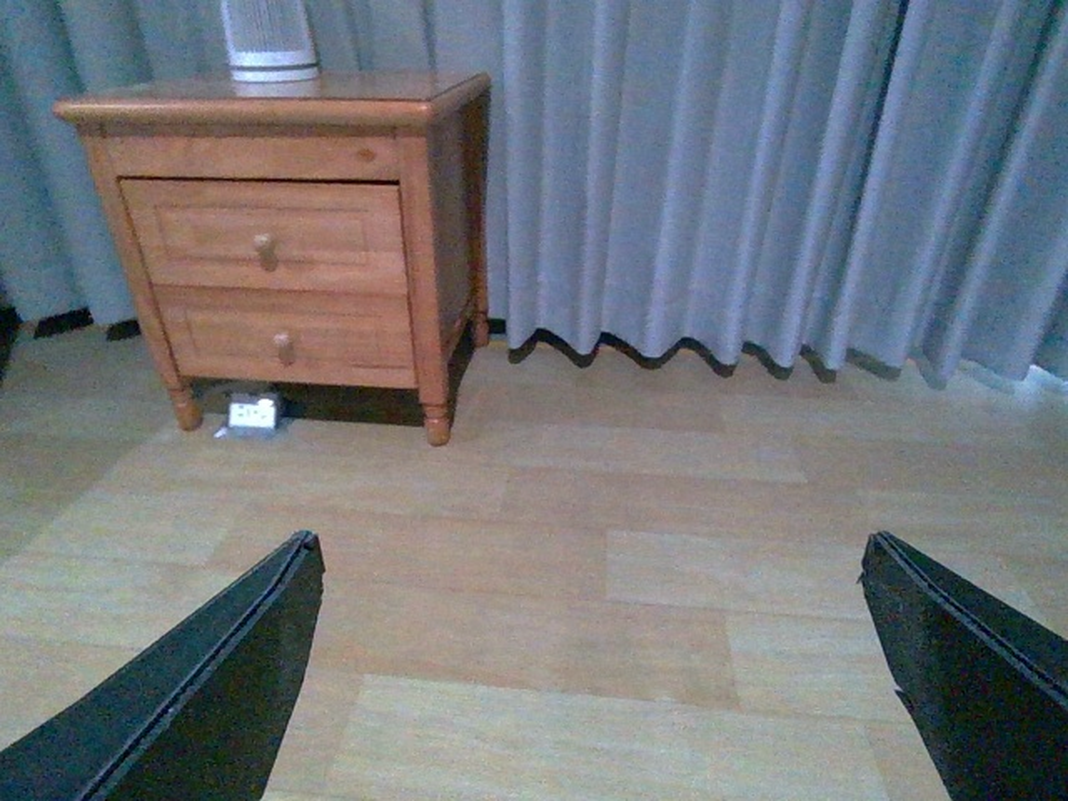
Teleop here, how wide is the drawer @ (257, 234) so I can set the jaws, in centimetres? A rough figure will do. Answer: About 14 centimetres across.
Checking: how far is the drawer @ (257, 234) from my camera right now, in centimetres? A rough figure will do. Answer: Approximately 86 centimetres.
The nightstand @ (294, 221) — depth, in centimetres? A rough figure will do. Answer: 85 centimetres or so.
